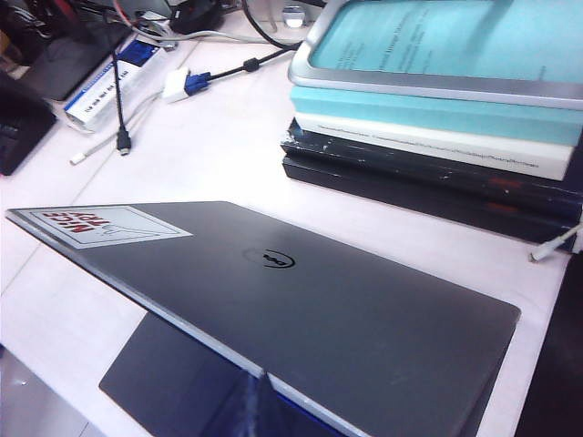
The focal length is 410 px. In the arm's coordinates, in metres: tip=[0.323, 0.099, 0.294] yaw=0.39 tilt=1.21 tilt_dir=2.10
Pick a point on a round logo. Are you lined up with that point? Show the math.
Round logo: at (271, 259)
Spot straight below the gripper: (331, 426)
Error right in the image ≈ -0.067 m
Error up in the image ≈ 0.128 m
Image right, in the arm's axes = (cos(yaw), sin(yaw)) = (cos(0.39), sin(0.39)) = (0.925, 0.380)
Image up, in the arm's axes = (-sin(yaw), cos(yaw)) = (-0.380, 0.925)
Move = error right × image right + error up × image up = -0.067 × (0.925, 0.380) + 0.128 × (-0.380, 0.925) = (-0.111, 0.093) m
Goal = tip + move = (0.323, 0.099) + (-0.111, 0.093) = (0.212, 0.192) m
Distance to move = √((-0.111)² + 0.093²) = 0.145 m
Lined up (within 0.02 m)? 0.145 ≥ 0.02, so no
